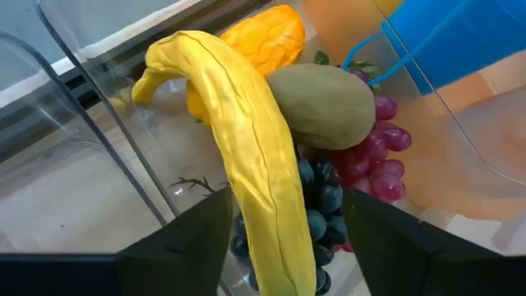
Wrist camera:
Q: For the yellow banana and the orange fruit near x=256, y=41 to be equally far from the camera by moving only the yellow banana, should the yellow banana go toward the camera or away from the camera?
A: Away from the camera.
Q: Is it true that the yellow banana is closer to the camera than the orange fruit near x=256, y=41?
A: Yes.
